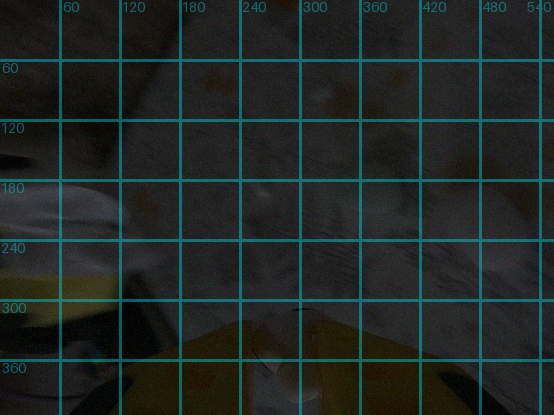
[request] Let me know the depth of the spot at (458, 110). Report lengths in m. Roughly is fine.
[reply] Its depth is about 0.27 metres.
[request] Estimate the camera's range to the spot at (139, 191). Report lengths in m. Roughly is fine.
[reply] The depth is 0.52 metres.
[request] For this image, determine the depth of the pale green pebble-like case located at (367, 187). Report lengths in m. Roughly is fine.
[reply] Somewhere near 0.28 metres.
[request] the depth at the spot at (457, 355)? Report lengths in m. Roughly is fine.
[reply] Looks like 0.24 metres.
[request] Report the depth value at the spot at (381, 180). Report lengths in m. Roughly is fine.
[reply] The depth is 0.27 metres.
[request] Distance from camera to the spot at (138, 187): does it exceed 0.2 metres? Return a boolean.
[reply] True
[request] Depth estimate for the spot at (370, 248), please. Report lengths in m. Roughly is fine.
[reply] 0.29 metres from the camera.
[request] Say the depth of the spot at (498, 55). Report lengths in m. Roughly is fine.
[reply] Depth: 0.26 metres.
